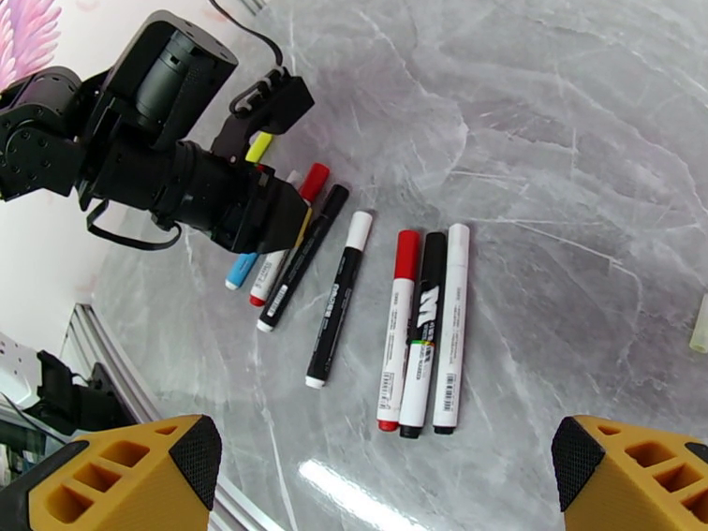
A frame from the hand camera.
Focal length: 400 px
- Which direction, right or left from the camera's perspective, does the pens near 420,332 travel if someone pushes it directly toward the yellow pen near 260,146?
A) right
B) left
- B
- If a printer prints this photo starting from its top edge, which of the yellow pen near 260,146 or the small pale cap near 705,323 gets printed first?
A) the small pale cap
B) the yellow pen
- B
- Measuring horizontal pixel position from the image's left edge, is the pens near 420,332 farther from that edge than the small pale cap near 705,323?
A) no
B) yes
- A
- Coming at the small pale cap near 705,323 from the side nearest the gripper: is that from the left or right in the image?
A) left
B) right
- A
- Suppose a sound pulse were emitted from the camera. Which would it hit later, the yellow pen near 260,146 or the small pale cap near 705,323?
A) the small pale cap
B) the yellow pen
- B
